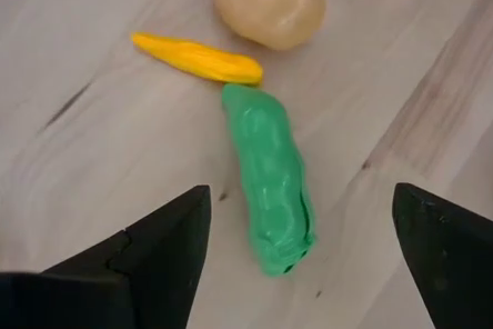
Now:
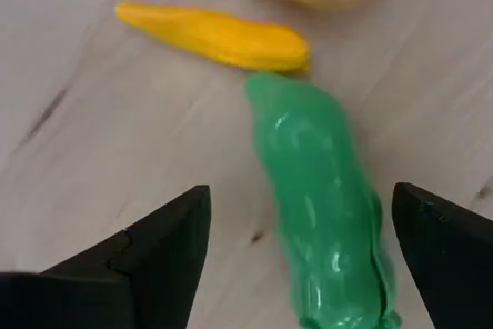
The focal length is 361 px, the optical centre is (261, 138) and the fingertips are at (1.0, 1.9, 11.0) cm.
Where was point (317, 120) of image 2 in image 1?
[270, 113]
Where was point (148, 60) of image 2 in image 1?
[150, 73]
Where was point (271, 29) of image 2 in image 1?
[242, 57]
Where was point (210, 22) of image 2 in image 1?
[202, 50]
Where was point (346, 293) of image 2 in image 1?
[285, 221]
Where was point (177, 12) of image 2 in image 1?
[179, 42]
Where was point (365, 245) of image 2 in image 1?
[298, 186]
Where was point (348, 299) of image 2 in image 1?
[286, 225]
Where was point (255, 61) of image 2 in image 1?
[230, 77]
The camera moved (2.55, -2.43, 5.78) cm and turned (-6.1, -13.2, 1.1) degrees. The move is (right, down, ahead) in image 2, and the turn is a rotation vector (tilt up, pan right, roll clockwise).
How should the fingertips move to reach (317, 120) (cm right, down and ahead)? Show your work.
Same point in image 1: (270, 113)
Lens distortion: small
Without the rotation = (270, 113) rotated by (6.1, 13.2, -1.1) degrees = (355, 71)
Parallax in y = 71 - 120 = -49 px
Pixels from centre = 71 - 138 = -67 px
Depth = (focal length · move down - pixels from centre · move ahead) / parallax = (361 · (-2.43) - (-67) · 5.78) / (-49) = (-877.23 - (-387.26)) / (-49) = -489.97 / (-49) = 10.0 cm
Right of the camera = (x - centre x) · depth / focal length = (317 - 261) · 10.0 / 361 = 1.6 cm
Down from the camera = (y - centre y) · depth / focal length = (120 - 138) · 10.0 / 361 = -0.5 cm
Offset = (right, down, depth) - fingertips = (1.6, -0.5, 10.0) - (1.0, 1.9, 11.0) = (0.6, -2.4, -1.0) cm
Would closing now pinch that exact spot? no
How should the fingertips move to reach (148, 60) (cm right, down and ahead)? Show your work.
Same point in image 1: (150, 73)
Lens distortion: small
Without the rotation = (150, 73) rotated by (6.1, 13.2, -1.1) degrees = (233, 37)
Parallax in x = 233 - 148 = 85 px
Pixels from centre = 233 - 261 = -28 px
Depth = (focal length · move right - pixels from centre · move ahead) / parallax = (361 · 2.55 - (-28) · 5.78) / 85 = (920.55 - (-161.84)) / 85 = 1082.39 / 85 = 12.7 cm
Right of the camera = (x - centre x) · depth / focal length = (148 - 261) · 12.7 / 361 = -4.0 cm
Down from the camera = (y - centre y) · depth / focal length = (60 - 138) · 12.7 / 361 = -2.7 cm
Offset = (right, down, depth) - fingertips = (-4.0, -2.7, 12.7) - (1.0, 1.9, 11.0) = (-5.0, -4.6, 1.7) cm
Would closing now pinch that exact spot? no
